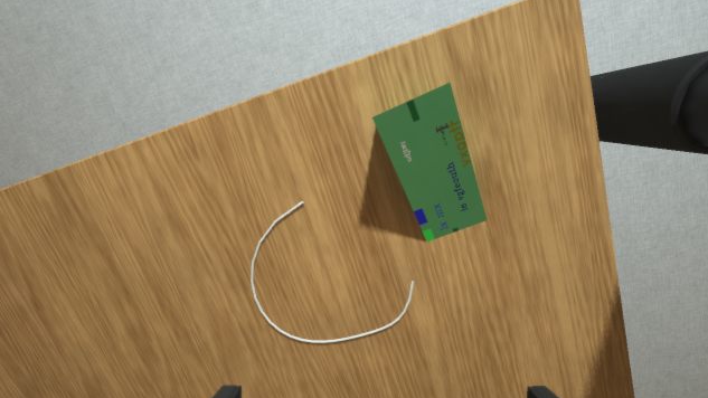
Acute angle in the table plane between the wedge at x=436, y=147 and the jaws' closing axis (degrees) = 66
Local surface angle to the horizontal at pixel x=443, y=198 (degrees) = 26
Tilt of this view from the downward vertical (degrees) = 14
